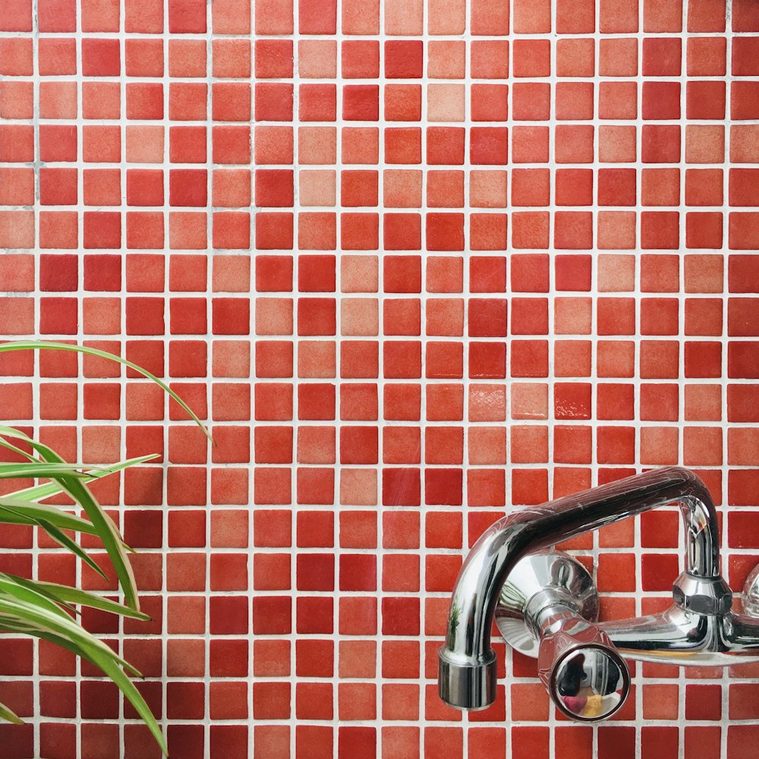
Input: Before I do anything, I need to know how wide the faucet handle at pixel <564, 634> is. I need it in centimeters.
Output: 4.5cm
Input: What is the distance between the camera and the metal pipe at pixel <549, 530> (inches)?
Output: 19.4in
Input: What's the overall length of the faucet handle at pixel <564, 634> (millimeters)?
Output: 98mm
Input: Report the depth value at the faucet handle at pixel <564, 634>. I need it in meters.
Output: 0.511m
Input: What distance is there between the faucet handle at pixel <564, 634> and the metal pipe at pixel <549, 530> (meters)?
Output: 0.062m
